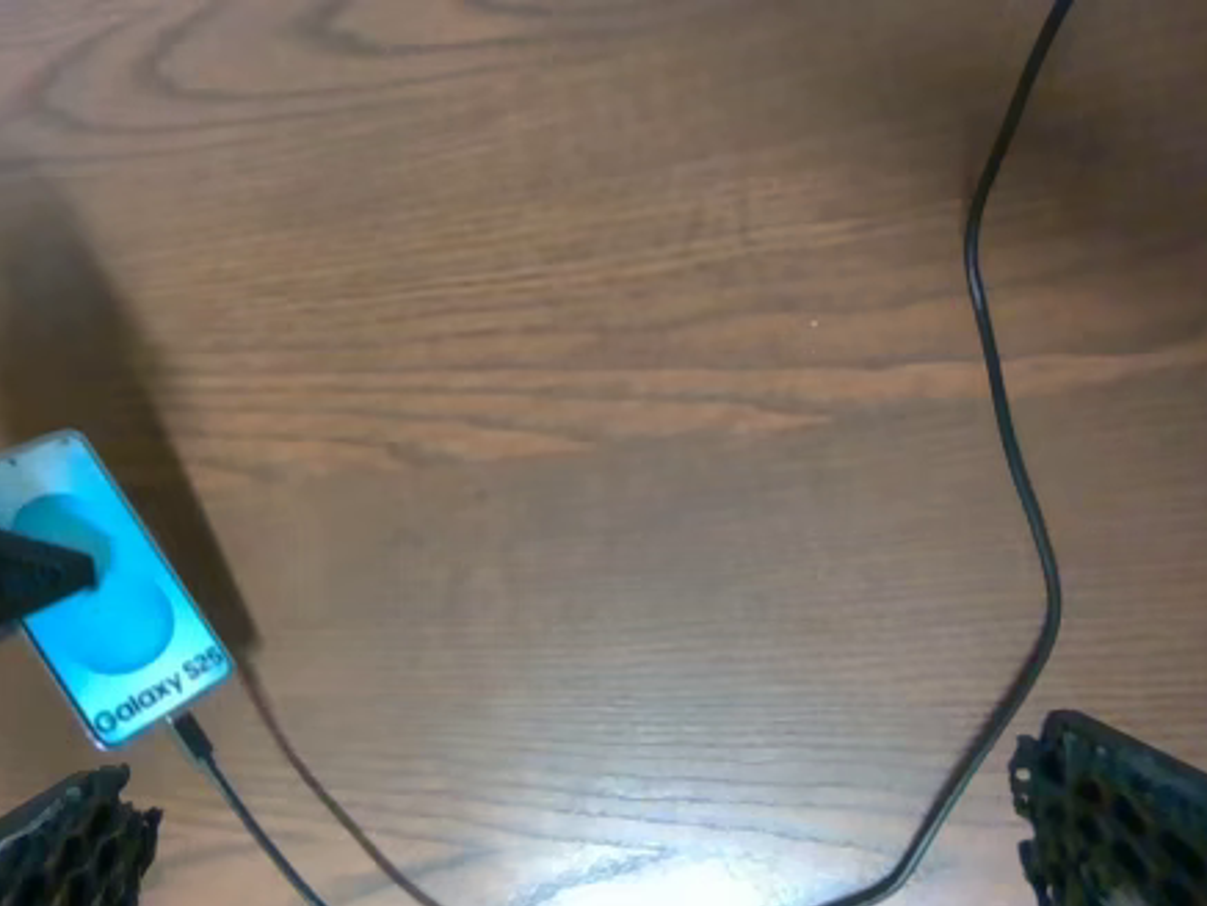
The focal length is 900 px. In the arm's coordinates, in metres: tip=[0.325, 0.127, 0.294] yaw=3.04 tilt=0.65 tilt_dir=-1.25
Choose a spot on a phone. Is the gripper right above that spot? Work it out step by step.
Phone: at (131, 650)
Going straight down, the gripper lands at: (759, 685)
Gap right in the image ~ -0.278 m
Gap up in the image ~ 0.012 m
Image right, in the arm's axes = (cos(yaw), sin(yaw)) = (cos(3.04), sin(3.04)) = (-0.995, 0.101)
Image up, in the arm's axes = (-sin(yaw), cos(yaw)) = (-0.101, -0.995)
Move = gap right * image right + gap up * image up = -0.278 * (-0.995, 0.101) + 0.012 * (-0.101, -0.995) = (0.275, -0.040) m
New position = tip + move = (0.325, 0.127) + (0.275, -0.040) = (0.600, 0.087) m
Length of the move = sqrt(0.275**2 + (-0.040)**2) = 0.278 m
Lined up (within 0.02 m)? 0.278 >= 0.02, so no
